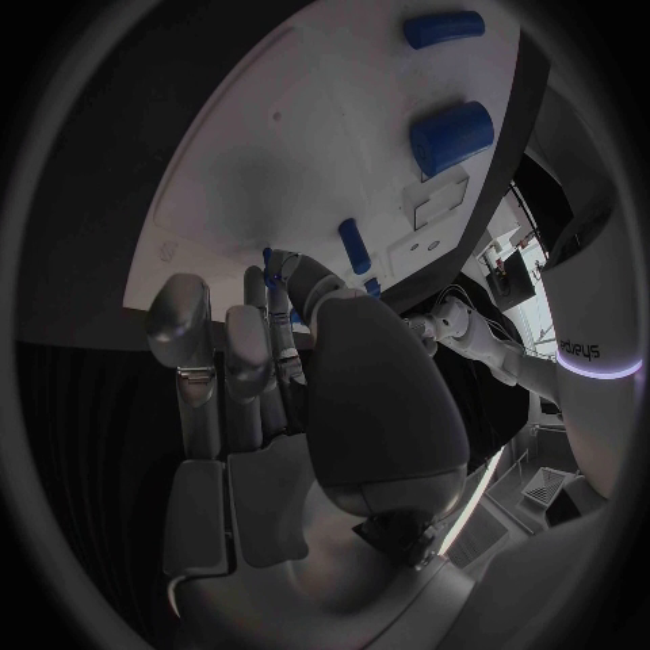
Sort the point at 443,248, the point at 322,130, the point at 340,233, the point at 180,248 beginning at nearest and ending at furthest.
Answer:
the point at 322,130
the point at 180,248
the point at 340,233
the point at 443,248

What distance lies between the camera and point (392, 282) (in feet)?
1.134

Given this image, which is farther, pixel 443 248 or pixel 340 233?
pixel 443 248

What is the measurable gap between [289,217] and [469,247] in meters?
0.474

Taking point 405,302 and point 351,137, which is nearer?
point 351,137

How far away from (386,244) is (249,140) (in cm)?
19.7

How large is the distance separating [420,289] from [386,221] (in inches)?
14.91

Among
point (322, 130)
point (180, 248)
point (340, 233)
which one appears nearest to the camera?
point (322, 130)

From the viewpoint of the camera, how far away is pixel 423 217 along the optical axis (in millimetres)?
160

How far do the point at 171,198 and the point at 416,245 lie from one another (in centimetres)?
27.9

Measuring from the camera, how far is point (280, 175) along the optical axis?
0.285 ft

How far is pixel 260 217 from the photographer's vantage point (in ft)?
0.345

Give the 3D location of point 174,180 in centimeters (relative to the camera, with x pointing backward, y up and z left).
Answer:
(-6.0, 5.5, 7.0)

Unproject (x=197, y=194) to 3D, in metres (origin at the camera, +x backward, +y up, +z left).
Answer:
(-0.072, 0.053, 0.063)

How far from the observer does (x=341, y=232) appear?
0.142m

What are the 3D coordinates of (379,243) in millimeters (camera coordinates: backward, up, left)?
(-212, 81, -74)

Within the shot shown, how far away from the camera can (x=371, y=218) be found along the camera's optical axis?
0.555 feet

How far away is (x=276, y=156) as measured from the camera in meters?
0.077

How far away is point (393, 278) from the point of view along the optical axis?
32.7 cm

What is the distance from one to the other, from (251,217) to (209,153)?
0.043 meters

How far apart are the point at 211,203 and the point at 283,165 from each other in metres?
0.042

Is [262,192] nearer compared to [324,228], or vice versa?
[262,192]

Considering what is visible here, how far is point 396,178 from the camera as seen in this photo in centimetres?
13.1
